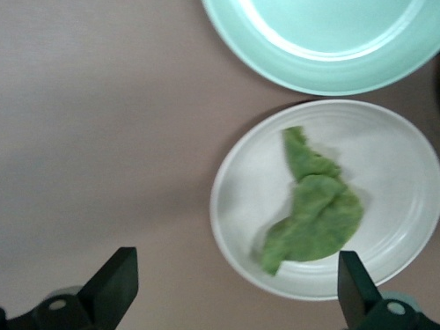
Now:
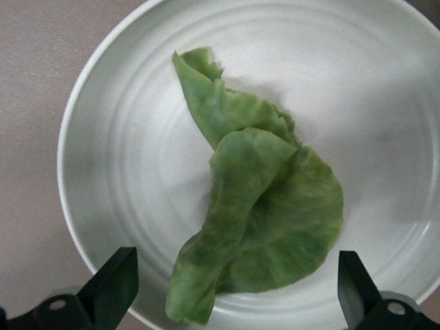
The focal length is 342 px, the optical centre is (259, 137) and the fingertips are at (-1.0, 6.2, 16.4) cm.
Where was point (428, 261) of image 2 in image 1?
[401, 254]
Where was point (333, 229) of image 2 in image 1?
[352, 229]
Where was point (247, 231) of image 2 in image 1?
[308, 228]
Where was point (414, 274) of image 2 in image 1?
[393, 259]
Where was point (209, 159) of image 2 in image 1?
[295, 187]
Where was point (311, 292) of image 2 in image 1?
[331, 265]
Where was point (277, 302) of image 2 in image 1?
[311, 268]
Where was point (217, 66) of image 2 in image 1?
[305, 137]
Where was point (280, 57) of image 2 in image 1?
[341, 135]
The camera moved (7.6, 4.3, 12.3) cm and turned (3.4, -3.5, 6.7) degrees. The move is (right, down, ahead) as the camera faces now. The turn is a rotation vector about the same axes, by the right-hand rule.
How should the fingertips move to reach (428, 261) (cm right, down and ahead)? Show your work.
Same point in image 1: (401, 254)
Lens distortion: small, but the parallax is too slight for a reliable depth
Estimated depth ≈ 17.8 cm
Right of the camera = (x − centre x) × depth ÷ focal length = (428 − 259) × 17.8 ÷ 342 = 8.8 cm
Down from the camera = (y − centre y) × depth ÷ focal length = (261 − 137) × 17.8 ÷ 342 = 6.5 cm
From the fingertips = (right, down, depth) − fingertips = (8.8, 6.5, 17.8) − (-1.0, 6.2, 16.4) = (9.8, 0.3, 1.4) cm
Is that point where the fingertips would close? no
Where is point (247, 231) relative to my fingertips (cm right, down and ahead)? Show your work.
Same point in image 1: (308, 228)
Lens distortion: small
With the camera's turn undone = (308, 228) rotated by (-3.4, 3.5, -6.7) degrees = (342, 243)
Parallax in x = 342 − 247 = 95 px
Pixels from centre = 342 − 259 = 83 px
Depth = (focal length × move right − pixels from centre × move ahead) ÷ parallax = (342 × 7.6 − 83 × 12.3) ÷ 95 = (2599.2 − 1020.9) ÷ 95 = 1578.3 ÷ 95 = 16.6 cm
Right of the camera = (x − centre x) × depth ÷ focal length = (247 − 259) × 16.6 ÷ 342 = -0.6 cm
Down from the camera = (y − centre y) × depth ÷ focal length = (231 − 137) × 16.6 ÷ 342 = 4.6 cm
From the fingertips = (right, down, depth) − fingertips = (-0.6, 4.6, 16.6) − (-1.0, 6.2, 16.4) = (0.4, -1.6, 0.2) cm
Is that point where the fingertips would close? maybe
